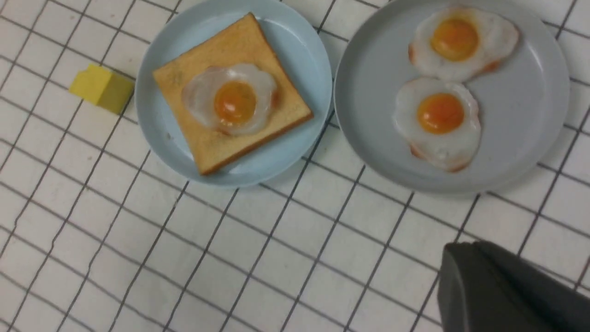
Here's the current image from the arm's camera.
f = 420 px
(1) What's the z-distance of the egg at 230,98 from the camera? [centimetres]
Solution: Depth: 37.2 cm.
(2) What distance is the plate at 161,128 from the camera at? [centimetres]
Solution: 40.8 cm or so.
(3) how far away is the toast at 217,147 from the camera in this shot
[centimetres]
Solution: Around 37.9 cm.
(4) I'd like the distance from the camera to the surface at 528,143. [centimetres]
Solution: 34.8 cm.
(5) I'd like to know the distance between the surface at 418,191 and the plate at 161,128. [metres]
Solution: About 0.249 m.
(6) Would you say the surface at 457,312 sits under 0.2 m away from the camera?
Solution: Yes
